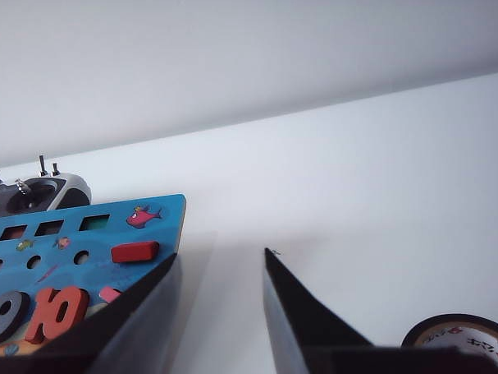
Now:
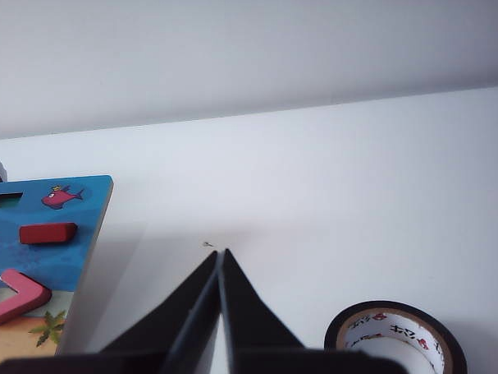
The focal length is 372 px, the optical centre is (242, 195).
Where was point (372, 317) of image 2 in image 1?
[447, 331]
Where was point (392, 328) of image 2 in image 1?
[469, 341]
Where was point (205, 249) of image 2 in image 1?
hidden
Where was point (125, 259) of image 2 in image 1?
[201, 269]
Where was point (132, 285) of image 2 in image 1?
[210, 295]
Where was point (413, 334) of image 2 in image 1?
[491, 348]
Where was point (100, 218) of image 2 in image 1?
[178, 235]
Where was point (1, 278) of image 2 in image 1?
[100, 294]
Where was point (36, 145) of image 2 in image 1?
[111, 158]
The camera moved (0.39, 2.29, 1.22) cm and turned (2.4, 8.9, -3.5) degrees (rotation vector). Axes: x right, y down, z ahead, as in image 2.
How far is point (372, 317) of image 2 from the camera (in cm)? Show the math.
Match in image 1: (447, 331)
Lens distortion: small
With the camera's turn undone = (447, 331) rotated by (-2.4, -8.9, 3.5) degrees = (371, 349)
Shift in y = 349 − 317 = 32 px
Pixels from centre = 349 − 195 = 154 px
Depth = (focal length × move down − pixels from centre × move ahead) ÷ shift = (372 × 2.29 − 154 × 1.22) ÷ 32 = (851.88 − 187.88) ÷ 32 = 664 ÷ 32 = 20.8 cm
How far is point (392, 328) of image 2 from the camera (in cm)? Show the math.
Match in image 1: (469, 341)
Lens distortion: small
With the camera's turn undone = (469, 341) rotated by (-2.4, -8.9, 3.5) degrees = (390, 359)
Shift in y = 359 − 328 = 31 px
Pixels from centre = 359 − 195 = 164 px
Depth = (focal length × move down − pixels from centre × move ahead) ÷ shift = (372 × 2.29 − 164 × 1.22) ÷ 31 = (851.88 − 200.08) ÷ 31 = 651.8 ÷ 31 = 21.0 cm
